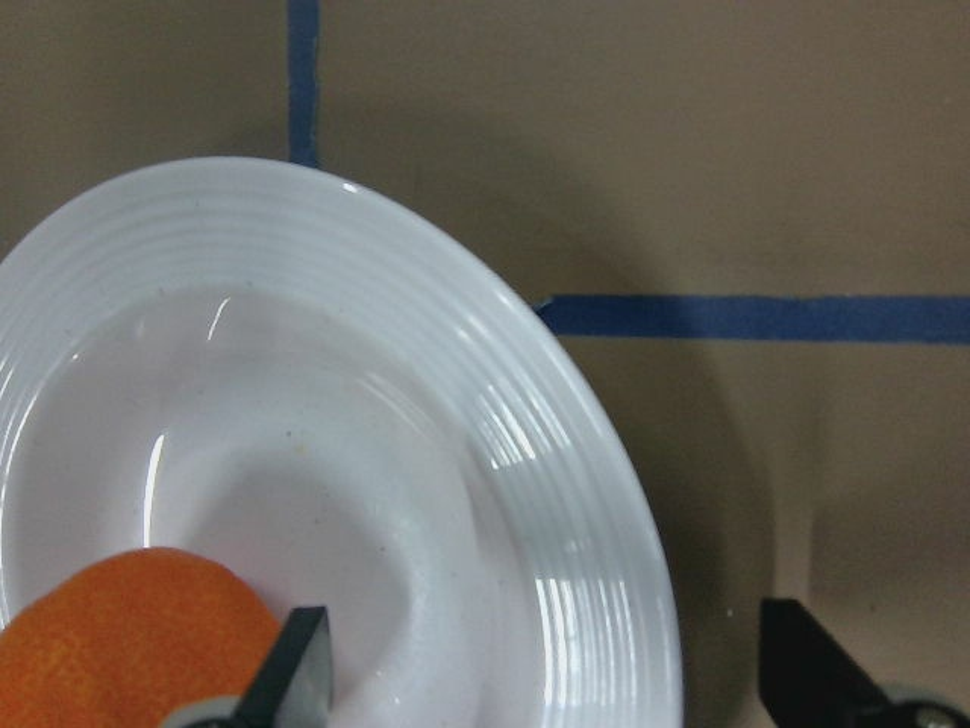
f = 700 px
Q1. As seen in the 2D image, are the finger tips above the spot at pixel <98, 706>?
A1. yes

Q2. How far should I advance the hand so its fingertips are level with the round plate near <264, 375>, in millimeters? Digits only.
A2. 29

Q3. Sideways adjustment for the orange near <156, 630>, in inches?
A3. left: 3

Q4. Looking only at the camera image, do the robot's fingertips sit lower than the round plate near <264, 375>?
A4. yes

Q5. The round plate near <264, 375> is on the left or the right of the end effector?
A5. left

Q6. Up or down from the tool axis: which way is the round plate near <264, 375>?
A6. up

